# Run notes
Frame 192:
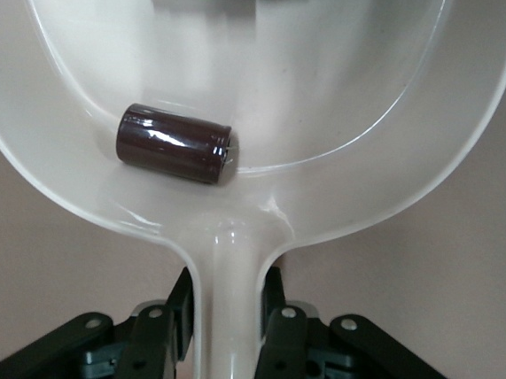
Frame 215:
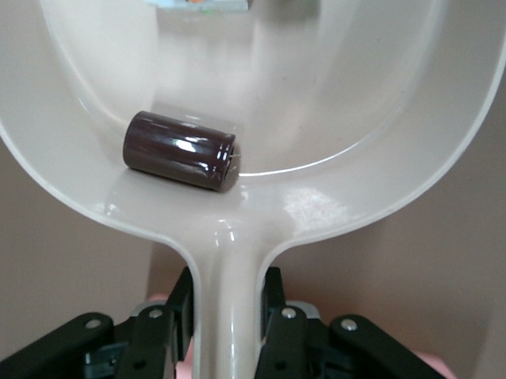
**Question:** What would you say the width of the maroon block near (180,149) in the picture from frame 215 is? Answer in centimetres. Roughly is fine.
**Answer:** 3

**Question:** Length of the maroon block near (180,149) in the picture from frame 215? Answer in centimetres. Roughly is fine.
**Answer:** 6

